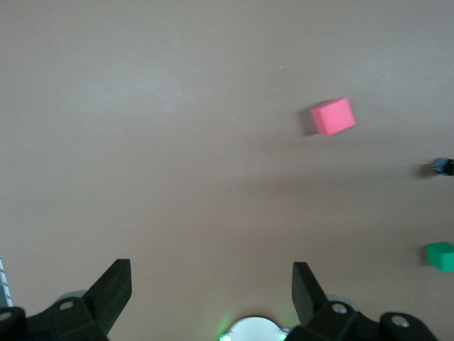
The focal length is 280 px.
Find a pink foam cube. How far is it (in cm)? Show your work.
Position in the image: (333, 116)
Endpoints: (328, 102), (338, 131)
Size in the image = √((338 - 328)² + (131 - 102)²) = 31 px
Real size ≈ 6.4 cm
Depth = focal length · real size / size in the image = 280 · 6.4 / 31 = 57.8 cm
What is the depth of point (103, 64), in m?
0.595
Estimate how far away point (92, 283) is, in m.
0.717
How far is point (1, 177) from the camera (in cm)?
65.1
